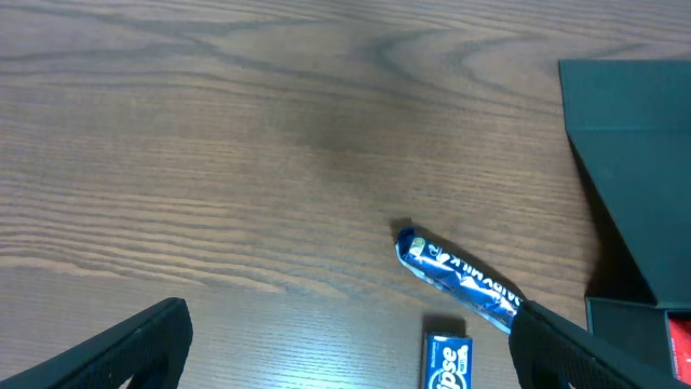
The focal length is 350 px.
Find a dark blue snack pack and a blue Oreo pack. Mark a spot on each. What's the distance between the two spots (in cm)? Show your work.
Dark blue snack pack: pixel (447, 270), depth ≈ 30.5 cm
Blue Oreo pack: pixel (447, 347), depth ≈ 29.7 cm
Offset in the image plane ≈ 6.4 cm
Depth offset = 30.5 - 29.7 = 0.8 cm
Distance = √(offset in the image plane² + depth offset²) = √(6.4² + 0.8²) = 6.4 cm
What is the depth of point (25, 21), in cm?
38.7
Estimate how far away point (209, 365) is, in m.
0.32
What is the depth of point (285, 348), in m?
0.32
